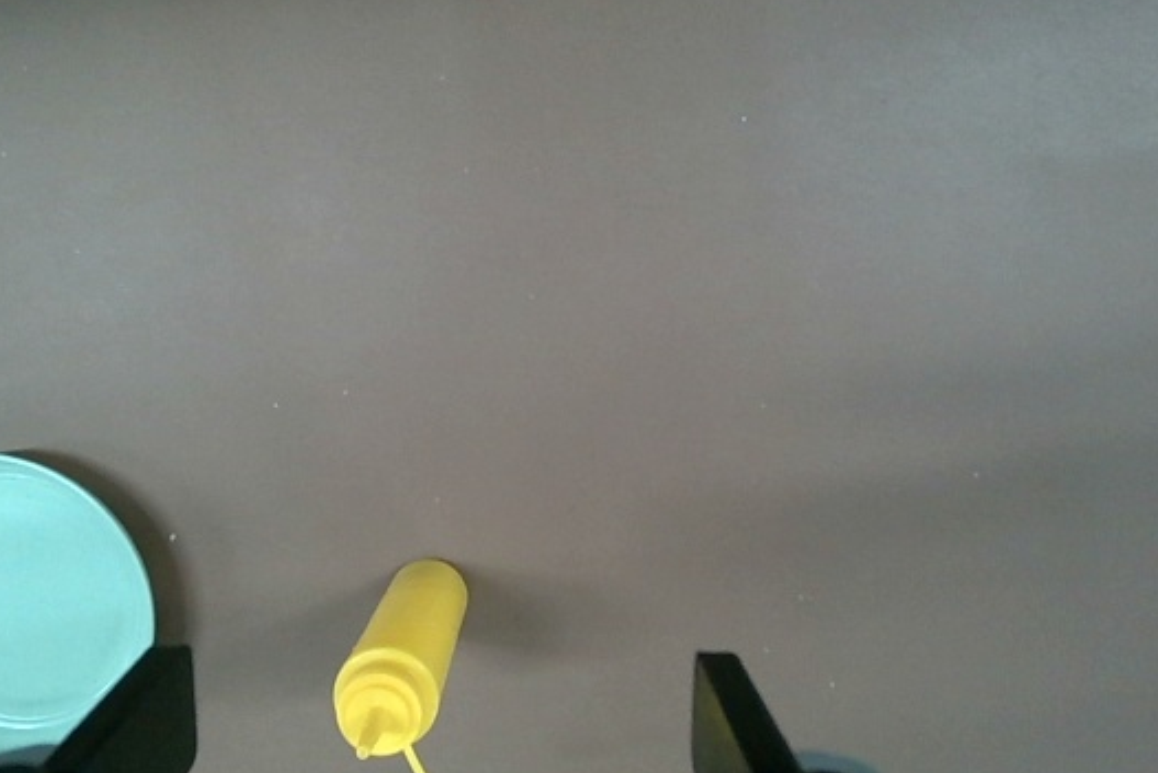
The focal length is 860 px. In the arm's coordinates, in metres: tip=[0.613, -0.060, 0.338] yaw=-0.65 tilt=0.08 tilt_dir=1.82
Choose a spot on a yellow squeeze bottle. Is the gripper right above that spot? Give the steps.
Yellow squeeze bottle: pixel (392, 677)
Spot straight below the gripper: (522, 424)
Gap right in the image ≈ -0.051 m
Gap up in the image ≈ -0.089 m
Image right, in the arm's axes = (cos(yaw), sin(yaw)) = (cos(-0.65), sin(-0.65)) = (0.796, -0.605)
Image up, in the arm's axes = (-sin(yaw), cos(yaw)) = (0.605, 0.796)
Move = gap right × image right + gap up × image up = -0.051 × (0.796, -0.605) + (-0.089) × (0.605, 0.796) = (-0.094, -0.040) m
New position = tip + move = (0.613, -0.060) + (-0.094, -0.040) = (0.519, -0.100) m
Distance to move = √((-0.094)² + (-0.040)²) = 0.102 m
Lined up (within 0.02 m)? 0.102 ≥ 0.02, so no
